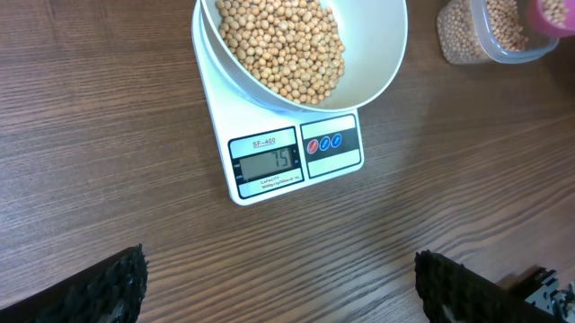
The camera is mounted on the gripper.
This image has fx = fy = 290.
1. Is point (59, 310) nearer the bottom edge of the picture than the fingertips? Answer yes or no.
Yes.
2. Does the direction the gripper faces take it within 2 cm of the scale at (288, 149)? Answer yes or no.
no
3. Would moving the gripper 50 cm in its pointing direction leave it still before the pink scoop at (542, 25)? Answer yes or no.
no
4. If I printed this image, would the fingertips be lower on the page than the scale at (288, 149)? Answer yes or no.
Yes.
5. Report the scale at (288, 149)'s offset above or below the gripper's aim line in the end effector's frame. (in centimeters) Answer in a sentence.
Move 4.0 cm down.
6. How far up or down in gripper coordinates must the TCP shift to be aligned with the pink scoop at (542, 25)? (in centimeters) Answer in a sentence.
The gripper should go 6.7 cm up.
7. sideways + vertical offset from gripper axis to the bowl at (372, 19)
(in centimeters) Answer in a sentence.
It's 7.5 cm right and 7.3 cm up in the gripper's frame.
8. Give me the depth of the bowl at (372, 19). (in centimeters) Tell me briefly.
Maybe 25.9 cm.
